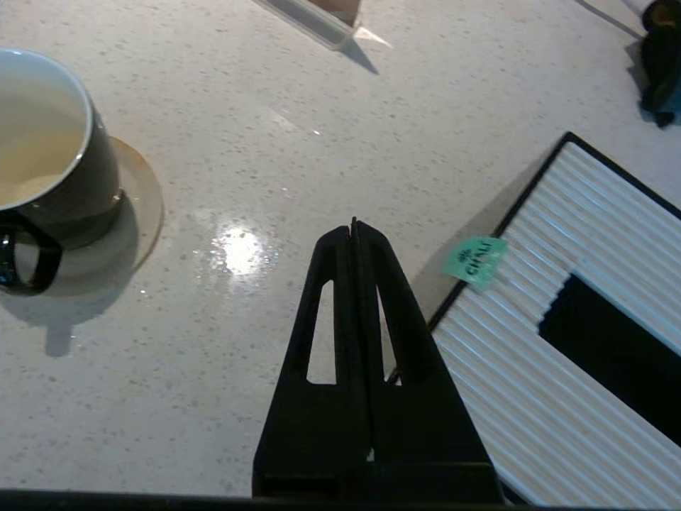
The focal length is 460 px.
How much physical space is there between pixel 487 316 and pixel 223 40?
1.013ft

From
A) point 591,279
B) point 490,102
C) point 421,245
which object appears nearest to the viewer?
point 591,279

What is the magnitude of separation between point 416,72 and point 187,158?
0.641 ft

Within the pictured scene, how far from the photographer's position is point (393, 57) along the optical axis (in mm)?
376

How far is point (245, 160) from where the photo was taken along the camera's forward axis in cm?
32.8

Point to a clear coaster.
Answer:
(141, 206)

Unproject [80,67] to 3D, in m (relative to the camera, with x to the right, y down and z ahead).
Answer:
(-0.195, -0.141, 0.329)

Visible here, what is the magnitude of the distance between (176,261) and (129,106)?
126mm

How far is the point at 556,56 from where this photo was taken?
405mm

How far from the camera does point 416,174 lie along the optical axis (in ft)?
1.132

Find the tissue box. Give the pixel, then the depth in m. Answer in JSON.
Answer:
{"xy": [602, 341], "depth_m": 0.167}

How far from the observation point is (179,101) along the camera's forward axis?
33.4 centimetres

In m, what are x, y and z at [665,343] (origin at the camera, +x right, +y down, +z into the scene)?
(0.117, 0.032, 0.170)

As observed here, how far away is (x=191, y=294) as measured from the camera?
293 mm

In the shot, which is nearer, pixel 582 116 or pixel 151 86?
pixel 151 86

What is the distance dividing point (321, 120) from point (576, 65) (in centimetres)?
23.5

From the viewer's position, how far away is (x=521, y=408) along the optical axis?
0.153m

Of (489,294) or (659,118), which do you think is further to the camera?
(659,118)

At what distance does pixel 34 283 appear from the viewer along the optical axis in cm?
24.6
